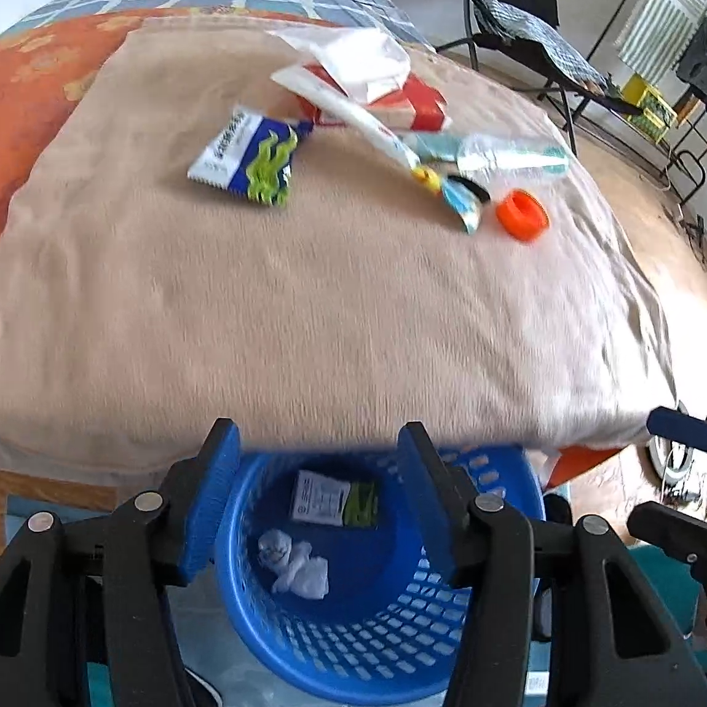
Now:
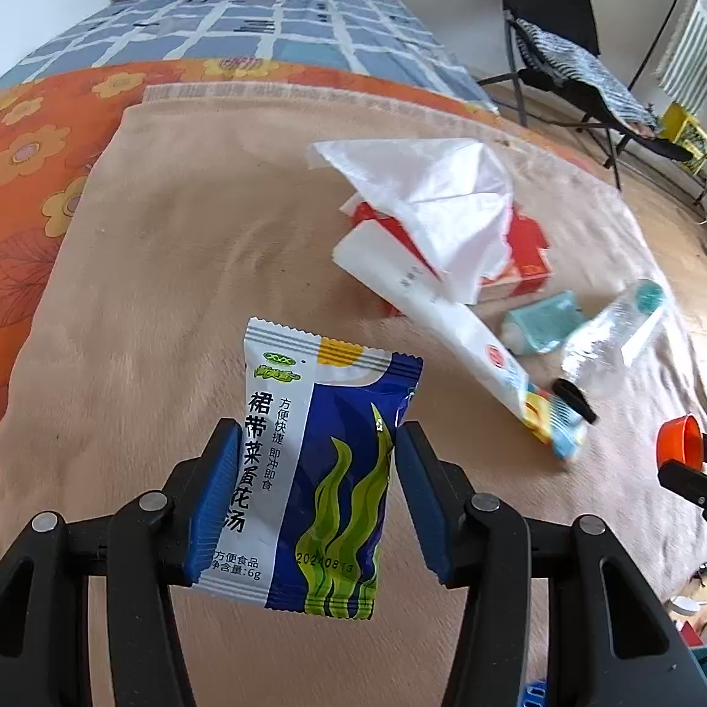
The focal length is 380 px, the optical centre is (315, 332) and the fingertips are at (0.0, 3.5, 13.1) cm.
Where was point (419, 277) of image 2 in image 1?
[329, 88]
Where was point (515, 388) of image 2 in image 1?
[402, 150]
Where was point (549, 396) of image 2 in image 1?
[442, 175]
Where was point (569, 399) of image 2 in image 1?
[463, 183]
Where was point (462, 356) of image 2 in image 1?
[356, 126]
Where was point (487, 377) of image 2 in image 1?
[378, 139]
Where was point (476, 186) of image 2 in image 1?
[379, 55]
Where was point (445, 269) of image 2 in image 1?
[350, 90]
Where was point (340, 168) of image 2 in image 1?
[278, 36]
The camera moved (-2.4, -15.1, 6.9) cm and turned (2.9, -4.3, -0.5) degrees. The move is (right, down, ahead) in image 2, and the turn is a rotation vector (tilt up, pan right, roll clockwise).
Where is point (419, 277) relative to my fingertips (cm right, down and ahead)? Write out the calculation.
Match in image 1: (329, 88)
Lens distortion: too large to triangulate
Estimated depth: about 19.3 cm
Right of the camera: about 5.5 cm
Down from the camera: about -2.9 cm
From the fingertips = (right, down, depth) - fingertips = (5.5, -2.9, 19.3) - (0.0, 3.5, 13.1) = (5.5, -6.4, 6.2) cm
Would closing now pinch that exact spot? no
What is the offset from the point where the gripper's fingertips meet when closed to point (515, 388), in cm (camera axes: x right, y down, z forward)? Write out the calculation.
Match in image 1: (402, 150)
Lens distortion: too large to triangulate
Estimated depth: about 18.2 cm
Right of the camera: about 10.7 cm
Down from the camera: about 3.0 cm
From the fingertips = (right, down, depth) - fingertips = (10.7, 3.0, 18.2) - (0.0, 3.5, 13.1) = (10.7, -0.5, 5.1) cm
Would closing now pinch that exact spot? no
